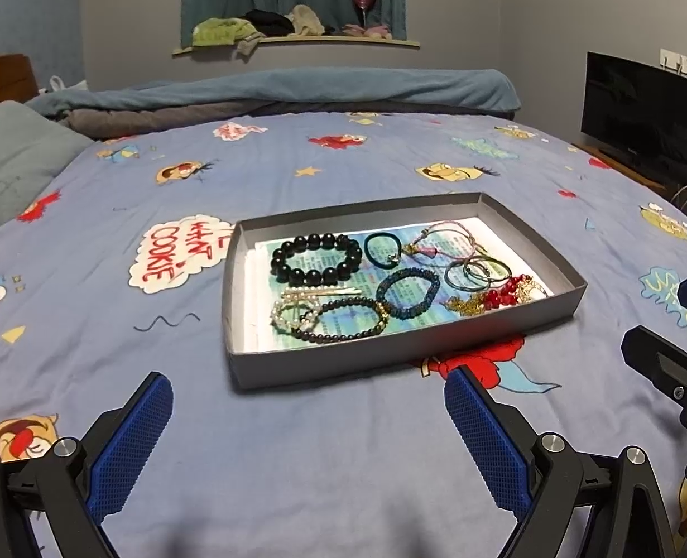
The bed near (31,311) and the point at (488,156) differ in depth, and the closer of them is the bed near (31,311).
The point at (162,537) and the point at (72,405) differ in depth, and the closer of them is the point at (162,537).
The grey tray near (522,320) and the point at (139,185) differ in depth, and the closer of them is the grey tray near (522,320).
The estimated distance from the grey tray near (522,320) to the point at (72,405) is 0.348 m.
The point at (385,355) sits 0.223 m from the camera.
